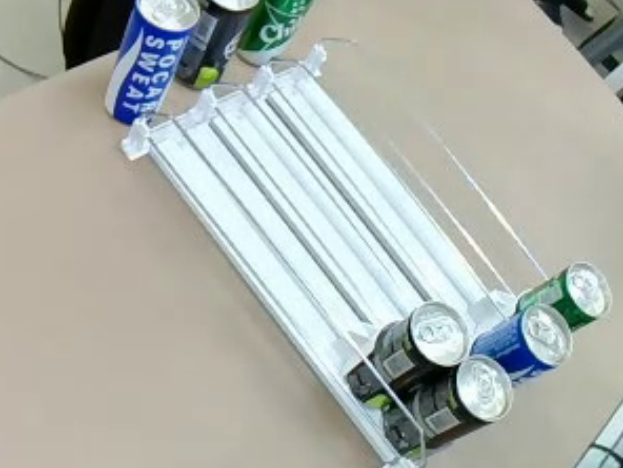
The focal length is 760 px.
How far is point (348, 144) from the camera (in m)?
0.75
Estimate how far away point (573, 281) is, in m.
0.61
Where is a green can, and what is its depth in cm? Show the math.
Location: (577, 294)
Endpoints: (552, 279), (580, 326)
Size in pixels = sqrt((580 - 552)**2 + (326 - 279)**2) = 55 px
Real size ~ 4.7 cm
Distance = focal length * real size / size in pixels = 760 * 4.7 / 55 = 64.9 cm
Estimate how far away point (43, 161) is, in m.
0.61
